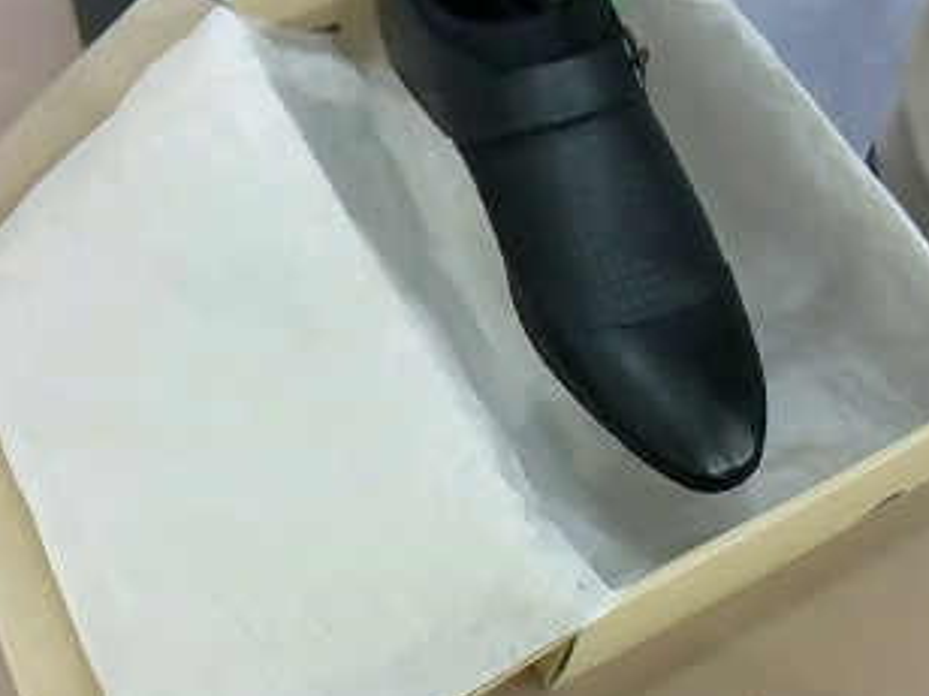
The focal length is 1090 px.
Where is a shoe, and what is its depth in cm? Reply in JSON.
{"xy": [526, 73], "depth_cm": 36.7}
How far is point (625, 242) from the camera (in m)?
0.38
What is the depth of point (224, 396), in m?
0.44
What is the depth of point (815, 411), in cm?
51.4
